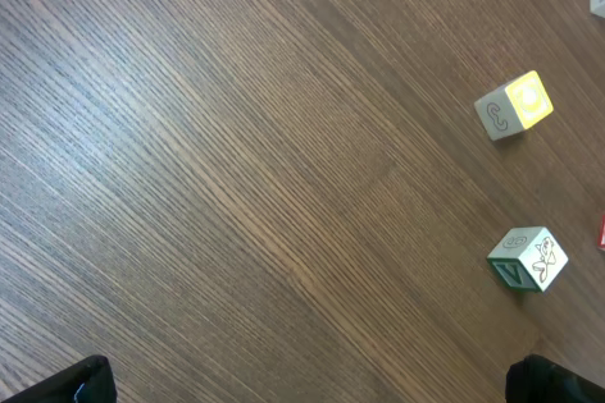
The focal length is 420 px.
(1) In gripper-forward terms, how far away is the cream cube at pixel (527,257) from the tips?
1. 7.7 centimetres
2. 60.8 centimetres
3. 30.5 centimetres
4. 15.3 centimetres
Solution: 4. 15.3 centimetres
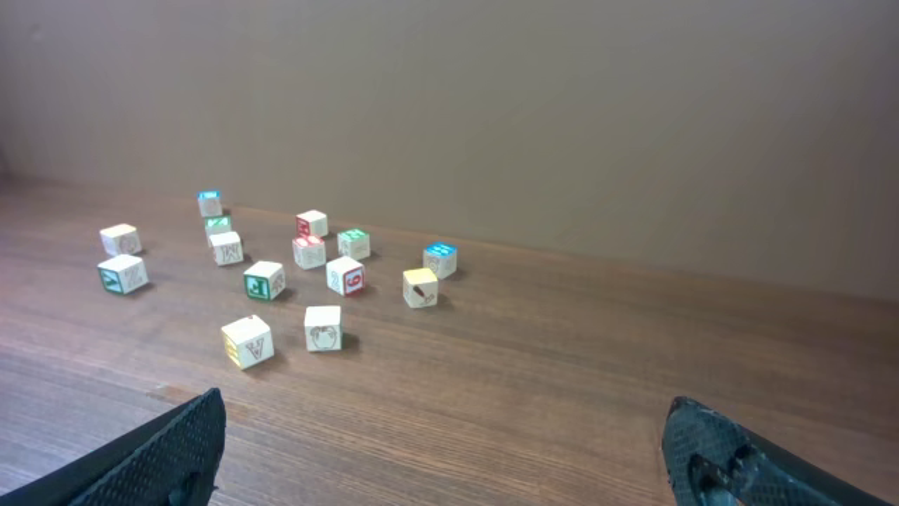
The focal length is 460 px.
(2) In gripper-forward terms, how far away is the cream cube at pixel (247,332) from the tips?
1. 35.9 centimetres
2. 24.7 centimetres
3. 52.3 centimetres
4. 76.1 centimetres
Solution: 2. 24.7 centimetres
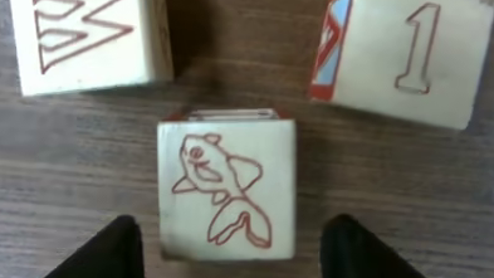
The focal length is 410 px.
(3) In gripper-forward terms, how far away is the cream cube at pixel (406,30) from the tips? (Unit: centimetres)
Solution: 1.2 centimetres
